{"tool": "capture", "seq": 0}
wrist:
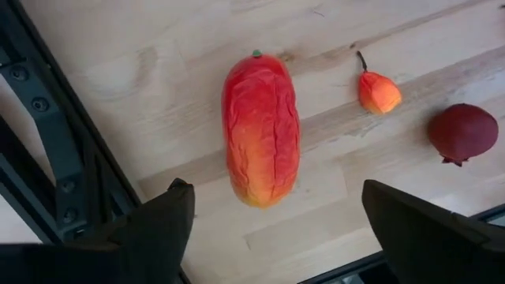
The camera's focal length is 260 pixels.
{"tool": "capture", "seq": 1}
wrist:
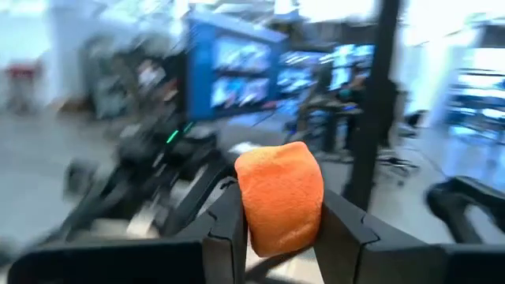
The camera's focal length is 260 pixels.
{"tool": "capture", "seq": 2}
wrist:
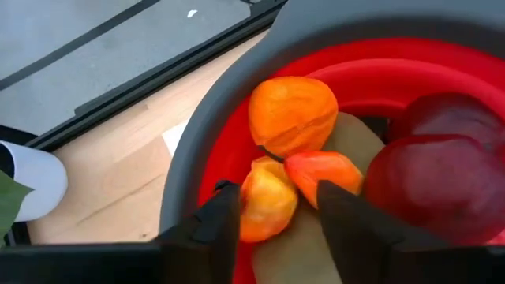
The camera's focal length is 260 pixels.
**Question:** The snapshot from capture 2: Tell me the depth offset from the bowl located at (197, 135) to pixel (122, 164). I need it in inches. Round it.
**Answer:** 9 inches

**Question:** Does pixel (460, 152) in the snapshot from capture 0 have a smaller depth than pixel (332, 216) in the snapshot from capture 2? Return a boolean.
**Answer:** false

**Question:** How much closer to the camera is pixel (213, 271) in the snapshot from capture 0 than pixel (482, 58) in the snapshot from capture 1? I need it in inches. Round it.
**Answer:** 135 inches

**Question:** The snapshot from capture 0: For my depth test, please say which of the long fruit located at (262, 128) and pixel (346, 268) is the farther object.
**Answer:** pixel (346, 268)

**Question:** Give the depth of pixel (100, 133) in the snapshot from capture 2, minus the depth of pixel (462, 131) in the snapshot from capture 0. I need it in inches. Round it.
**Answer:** 6 inches

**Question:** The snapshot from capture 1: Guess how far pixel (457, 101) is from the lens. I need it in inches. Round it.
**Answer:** 155 inches

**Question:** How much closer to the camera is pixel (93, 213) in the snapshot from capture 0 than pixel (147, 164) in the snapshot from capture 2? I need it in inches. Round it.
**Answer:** 7 inches

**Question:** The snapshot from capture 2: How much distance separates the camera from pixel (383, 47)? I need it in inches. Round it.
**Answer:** 5 inches

